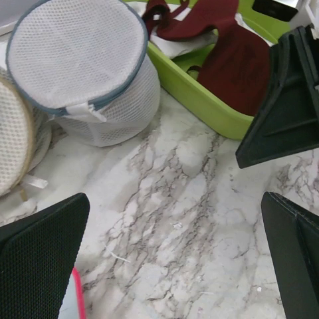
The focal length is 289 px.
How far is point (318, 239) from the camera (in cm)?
8.9
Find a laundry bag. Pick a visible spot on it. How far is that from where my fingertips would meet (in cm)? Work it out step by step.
Where the fingertips would meet: at (174, 199), depth ≈ 14.9 cm
Laundry bag: at (84, 66), depth ≈ 32.0 cm
Ahead = object depth - fingertip depth = 32.0 - 14.9 = 17.1 cm
Right of the fingertips ≈ -11.0 cm
Down from the fingertips ≈ -12.6 cm
Straight-line distance = sqrt(ahead^2 + right^2 + down^2) = sqrt(17.1^2 + (-11.0)^2 + (-12.6)^2) = 23.9 cm
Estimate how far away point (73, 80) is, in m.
0.307
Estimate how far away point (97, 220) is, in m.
0.348
